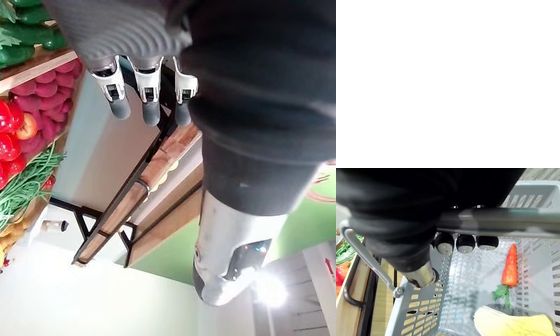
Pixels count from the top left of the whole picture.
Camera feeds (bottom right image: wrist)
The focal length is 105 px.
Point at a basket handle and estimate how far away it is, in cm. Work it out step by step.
Location: (504, 220)
Endpoints: (498, 236), (499, 207)
Size in the image = sqrt((499 - 498)^2 + (236 - 207)^2) = 29 px
Actual size ≈ 2.0 cm
Distance from the camera = focal length * actual size / size in the image = 105 * 2.0 / 29 = 7.2 cm
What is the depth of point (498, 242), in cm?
9.7
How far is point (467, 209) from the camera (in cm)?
7.5
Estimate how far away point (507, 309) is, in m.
0.292
